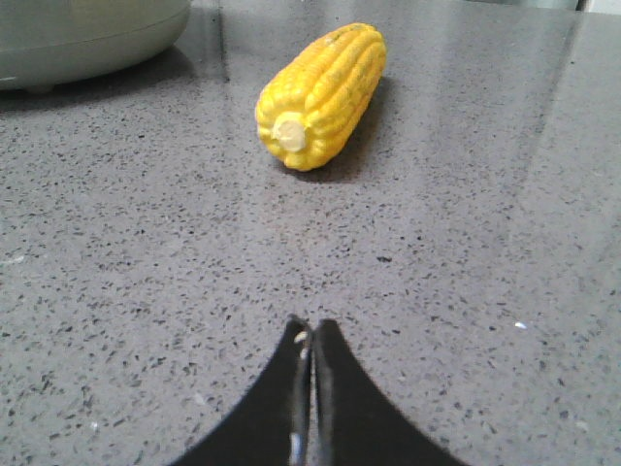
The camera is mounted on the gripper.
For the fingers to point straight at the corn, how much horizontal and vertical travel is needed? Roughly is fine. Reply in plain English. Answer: Pointing the fingers straight at the corn calls for a shift of 1 cm right and 5 cm up.
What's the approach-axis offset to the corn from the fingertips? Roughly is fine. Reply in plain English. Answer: Counting only the direction the gripper points, the corn is ahead of the jaw tips by 14 cm.
